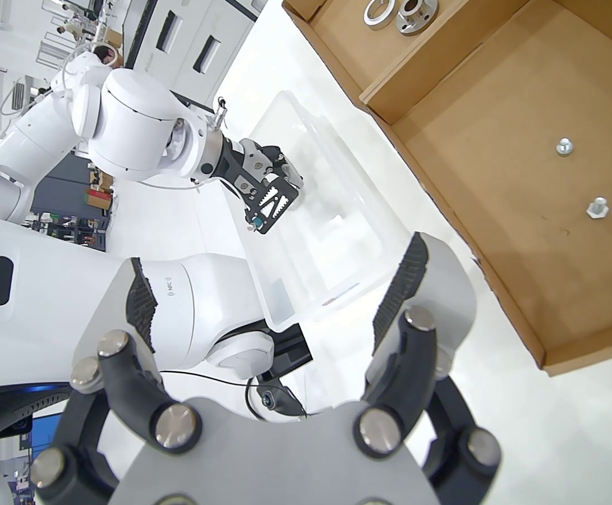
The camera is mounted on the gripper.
Q: Which one is farther, camera-wise: the box seen at column 378, row 106 or the surface at column 554, row 356?
A: The box seen at column 378, row 106
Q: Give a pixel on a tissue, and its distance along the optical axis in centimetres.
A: Tissue not visible
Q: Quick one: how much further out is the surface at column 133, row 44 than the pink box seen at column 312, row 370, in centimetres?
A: Can't see any pink box
